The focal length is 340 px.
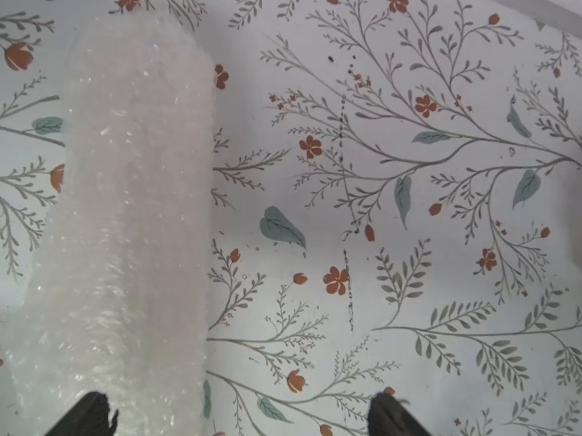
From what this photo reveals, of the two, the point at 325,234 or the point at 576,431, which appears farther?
the point at 576,431

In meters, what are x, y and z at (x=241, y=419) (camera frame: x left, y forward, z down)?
(0.029, 0.190, 0.106)

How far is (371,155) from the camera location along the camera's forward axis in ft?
0.789

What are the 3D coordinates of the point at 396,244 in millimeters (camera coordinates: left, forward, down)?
(-66, 236, 16)

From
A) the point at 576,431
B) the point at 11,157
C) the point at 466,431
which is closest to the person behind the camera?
the point at 11,157

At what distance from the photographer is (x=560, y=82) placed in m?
0.298

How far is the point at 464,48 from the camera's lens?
277 mm

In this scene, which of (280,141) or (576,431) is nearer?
(280,141)

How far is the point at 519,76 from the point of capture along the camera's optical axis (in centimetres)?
28.8

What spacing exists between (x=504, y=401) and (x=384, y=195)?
0.472ft

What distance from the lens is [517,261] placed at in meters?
0.260

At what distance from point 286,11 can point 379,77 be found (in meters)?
0.077

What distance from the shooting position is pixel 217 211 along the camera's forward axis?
0.204m

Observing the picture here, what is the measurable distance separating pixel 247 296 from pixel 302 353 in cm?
4.6

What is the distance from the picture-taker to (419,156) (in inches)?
9.89

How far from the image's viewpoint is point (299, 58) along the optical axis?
0.236m

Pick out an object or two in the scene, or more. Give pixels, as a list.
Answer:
- bubble wrap [135,186]

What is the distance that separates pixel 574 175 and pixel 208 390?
0.972 ft
